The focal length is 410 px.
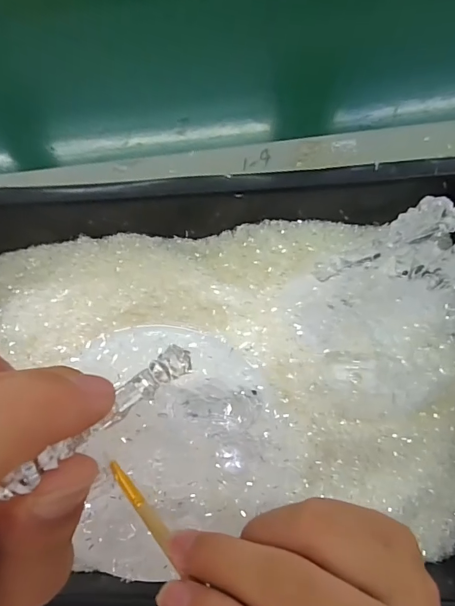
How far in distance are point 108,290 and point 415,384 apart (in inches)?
9.04

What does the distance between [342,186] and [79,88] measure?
0.474 m

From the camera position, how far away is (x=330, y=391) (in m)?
0.273

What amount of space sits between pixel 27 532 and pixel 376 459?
0.248 meters

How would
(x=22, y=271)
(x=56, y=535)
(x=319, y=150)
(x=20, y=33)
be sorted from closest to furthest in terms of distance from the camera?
(x=56, y=535) < (x=22, y=271) < (x=319, y=150) < (x=20, y=33)

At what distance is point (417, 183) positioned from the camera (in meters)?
0.282

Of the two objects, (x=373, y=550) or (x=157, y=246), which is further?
(x=157, y=246)

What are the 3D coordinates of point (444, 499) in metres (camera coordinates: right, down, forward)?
(0.149, 0.136, 0.258)

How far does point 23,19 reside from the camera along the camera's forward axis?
1.909 ft

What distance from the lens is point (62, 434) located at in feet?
0.270

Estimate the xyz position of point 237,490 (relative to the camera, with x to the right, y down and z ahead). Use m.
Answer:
(0.004, 0.096, 0.190)

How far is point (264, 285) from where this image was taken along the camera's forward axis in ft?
1.004

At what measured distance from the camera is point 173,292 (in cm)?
31.0

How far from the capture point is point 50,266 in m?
0.321

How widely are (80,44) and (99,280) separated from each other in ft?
1.360

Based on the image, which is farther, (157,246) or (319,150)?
(319,150)

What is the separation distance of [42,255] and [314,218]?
0.684 ft

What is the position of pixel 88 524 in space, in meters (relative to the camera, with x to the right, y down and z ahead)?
(-0.072, 0.112, 0.185)

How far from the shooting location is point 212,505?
18.6cm

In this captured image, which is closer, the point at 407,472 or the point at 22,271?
the point at 407,472

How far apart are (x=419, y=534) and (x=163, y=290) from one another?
25.1cm

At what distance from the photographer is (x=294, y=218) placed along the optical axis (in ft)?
1.023

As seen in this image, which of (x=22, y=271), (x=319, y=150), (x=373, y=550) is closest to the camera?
(x=373, y=550)
